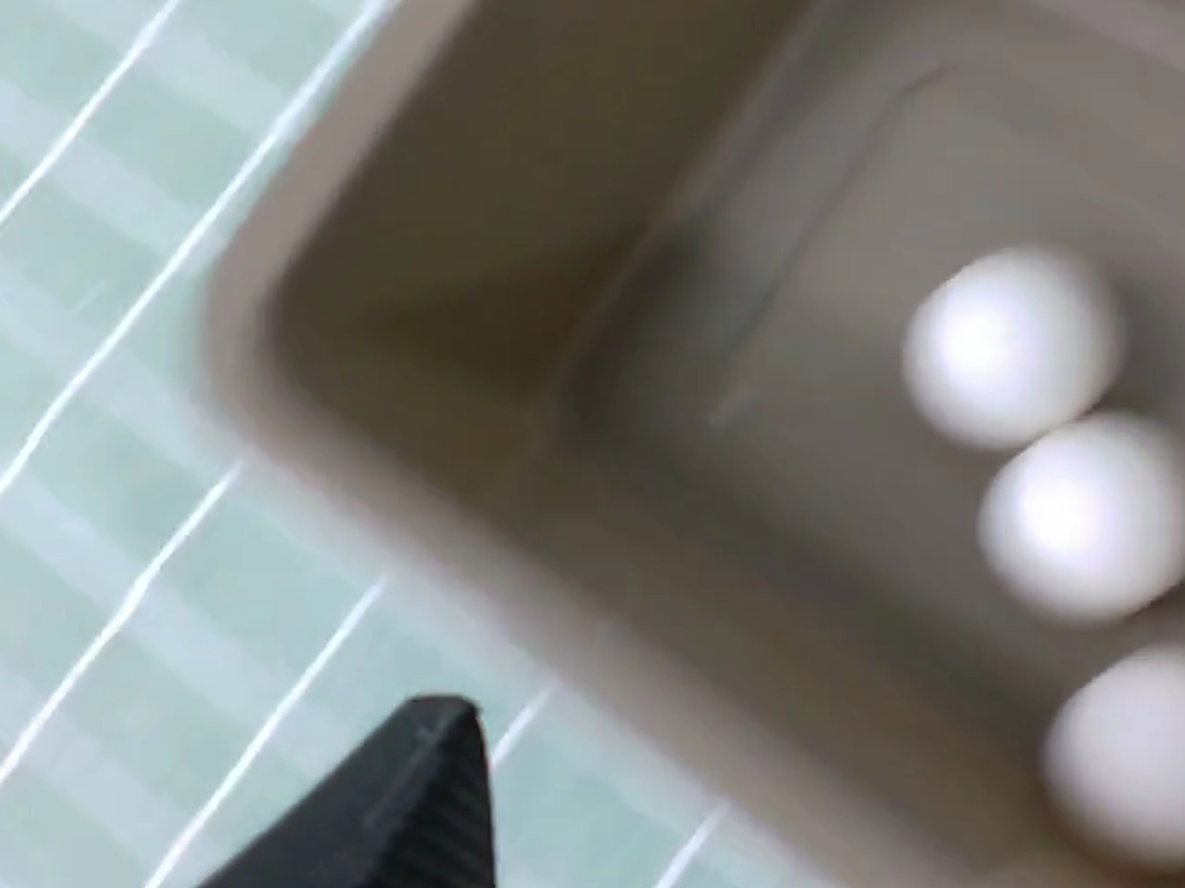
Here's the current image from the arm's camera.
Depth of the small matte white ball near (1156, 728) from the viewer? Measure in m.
0.318m.

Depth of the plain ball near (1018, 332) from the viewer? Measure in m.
0.334m.

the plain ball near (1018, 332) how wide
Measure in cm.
4.7cm.

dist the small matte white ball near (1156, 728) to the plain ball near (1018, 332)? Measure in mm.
82mm.

